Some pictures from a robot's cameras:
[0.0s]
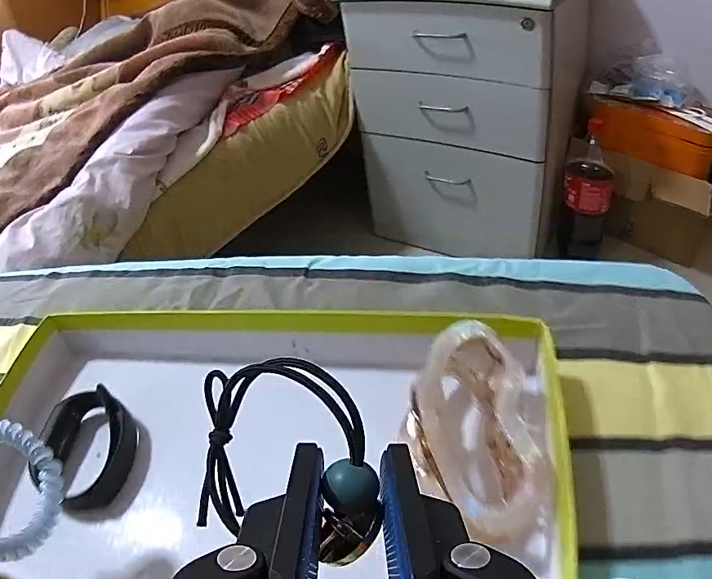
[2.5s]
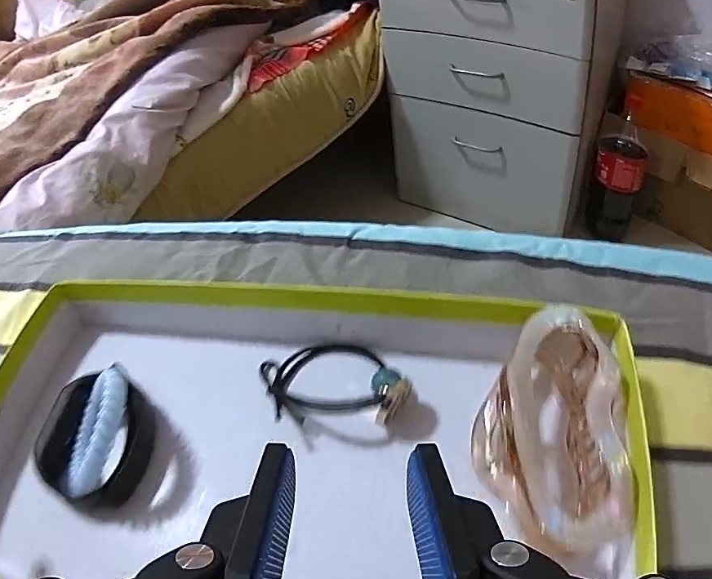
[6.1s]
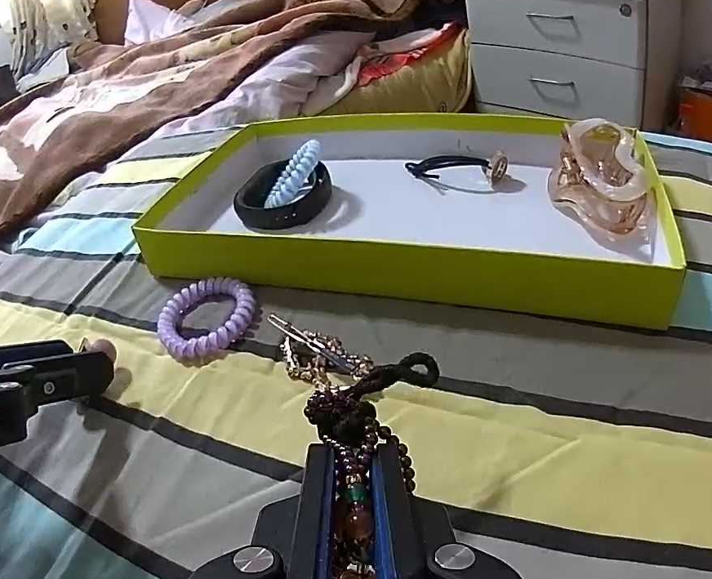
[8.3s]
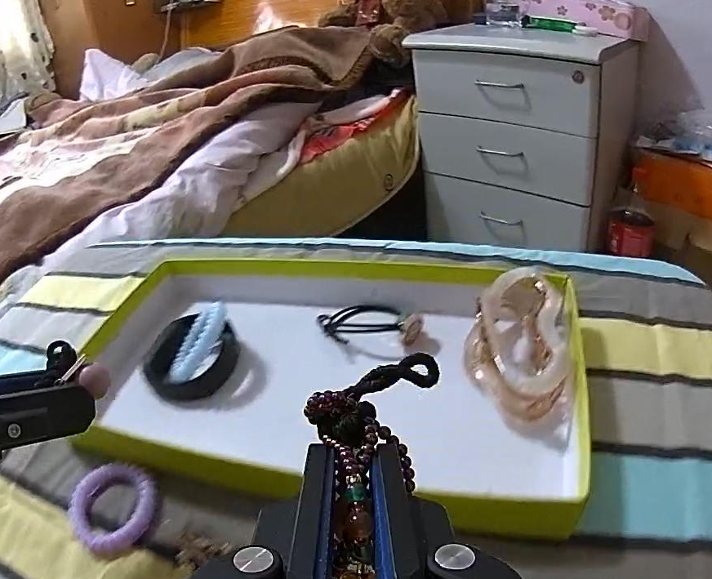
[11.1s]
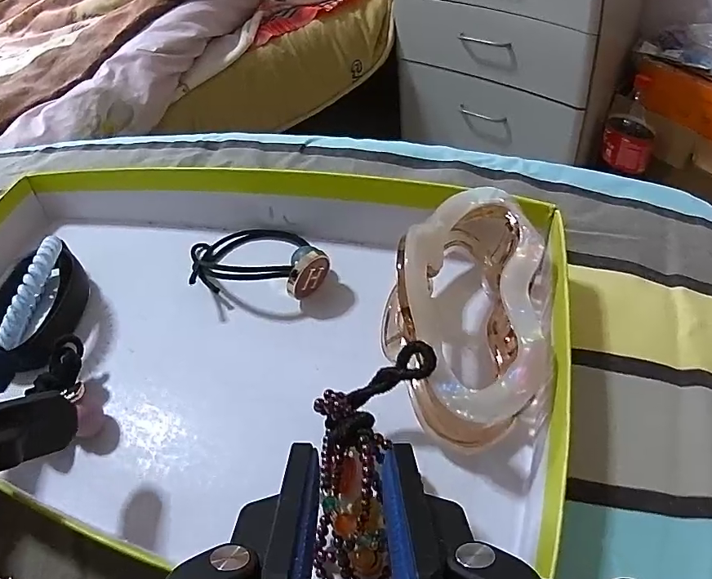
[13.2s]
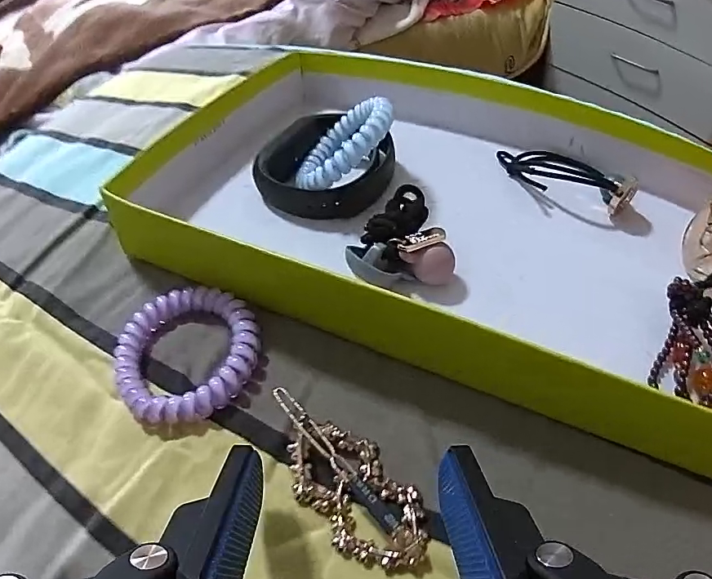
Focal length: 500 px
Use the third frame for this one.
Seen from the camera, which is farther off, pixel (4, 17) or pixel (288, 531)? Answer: pixel (4, 17)
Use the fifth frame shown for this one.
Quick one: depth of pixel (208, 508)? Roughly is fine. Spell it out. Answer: fourteen centimetres
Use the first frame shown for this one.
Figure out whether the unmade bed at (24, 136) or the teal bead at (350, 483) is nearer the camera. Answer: the teal bead
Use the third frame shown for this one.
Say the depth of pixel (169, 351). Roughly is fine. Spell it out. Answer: twenty-three centimetres
